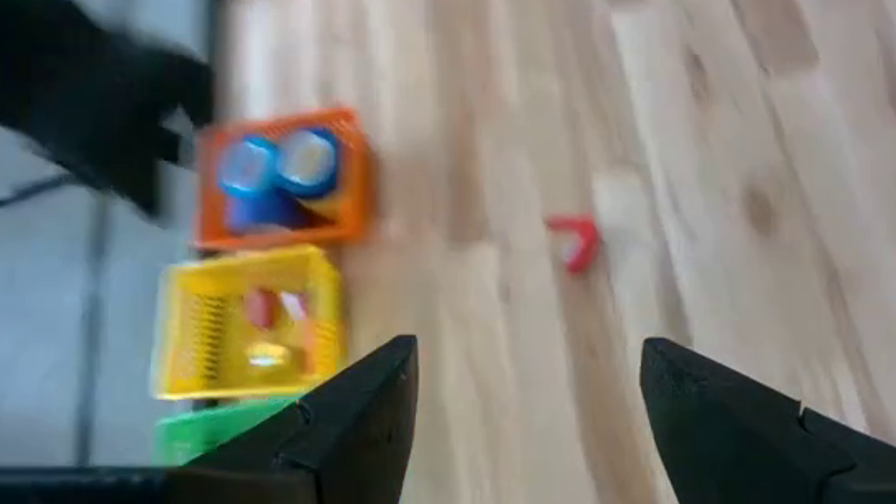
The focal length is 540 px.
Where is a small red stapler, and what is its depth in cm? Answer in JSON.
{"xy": [587, 241], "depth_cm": 39.5}
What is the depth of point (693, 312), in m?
0.375
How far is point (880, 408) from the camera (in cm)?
32.7
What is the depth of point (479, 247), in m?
0.438
